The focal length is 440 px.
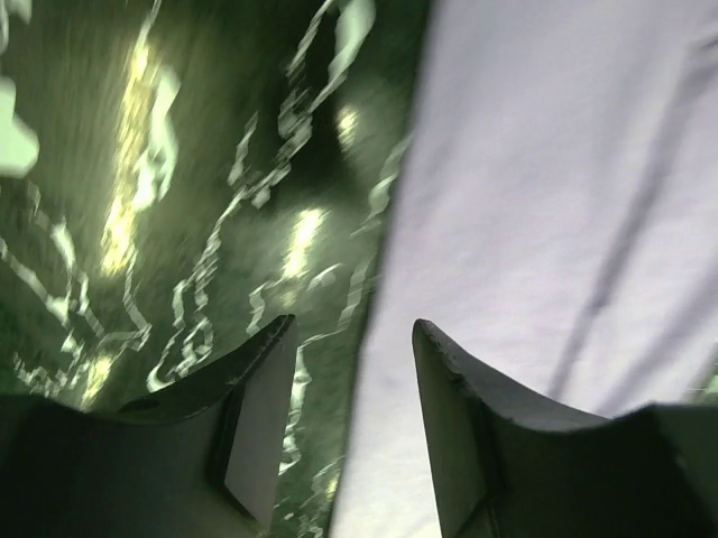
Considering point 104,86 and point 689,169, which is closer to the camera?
point 104,86

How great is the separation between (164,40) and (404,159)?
0.332 feet

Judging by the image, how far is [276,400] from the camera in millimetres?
117

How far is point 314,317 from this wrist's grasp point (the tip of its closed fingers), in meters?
0.074

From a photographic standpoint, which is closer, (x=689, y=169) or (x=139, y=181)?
(x=139, y=181)

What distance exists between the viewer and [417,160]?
192 mm

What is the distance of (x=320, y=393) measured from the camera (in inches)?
9.64

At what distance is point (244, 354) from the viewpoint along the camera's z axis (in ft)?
0.349

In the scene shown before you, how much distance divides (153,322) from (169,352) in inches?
0.75

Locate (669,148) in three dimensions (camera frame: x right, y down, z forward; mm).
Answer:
(152, -61, 212)

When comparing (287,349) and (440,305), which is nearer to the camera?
(287,349)

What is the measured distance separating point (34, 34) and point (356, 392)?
0.211m

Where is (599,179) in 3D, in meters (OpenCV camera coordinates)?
(0.118, -0.046, 0.214)

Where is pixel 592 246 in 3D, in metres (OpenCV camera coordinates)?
(0.124, -0.015, 0.233)

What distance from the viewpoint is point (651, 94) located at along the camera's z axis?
0.647 feet

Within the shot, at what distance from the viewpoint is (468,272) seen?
225 mm

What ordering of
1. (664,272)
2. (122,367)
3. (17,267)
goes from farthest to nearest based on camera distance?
(664,272) → (122,367) → (17,267)

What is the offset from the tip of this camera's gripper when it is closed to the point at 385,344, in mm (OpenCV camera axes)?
(15, 19, 88)

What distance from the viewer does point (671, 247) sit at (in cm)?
24.2

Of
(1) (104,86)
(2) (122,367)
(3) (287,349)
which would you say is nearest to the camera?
(3) (287,349)

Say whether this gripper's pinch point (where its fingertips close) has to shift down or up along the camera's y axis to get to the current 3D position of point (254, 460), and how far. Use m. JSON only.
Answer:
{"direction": "down", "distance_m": 0.021}

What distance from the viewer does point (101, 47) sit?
0.150 meters

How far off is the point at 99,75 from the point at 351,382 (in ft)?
0.602

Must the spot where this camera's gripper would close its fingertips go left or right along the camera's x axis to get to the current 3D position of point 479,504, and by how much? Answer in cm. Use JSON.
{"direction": "right", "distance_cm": 2.1}

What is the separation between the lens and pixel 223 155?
175 millimetres

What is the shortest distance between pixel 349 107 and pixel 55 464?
0.532 feet

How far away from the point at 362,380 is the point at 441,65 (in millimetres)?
164
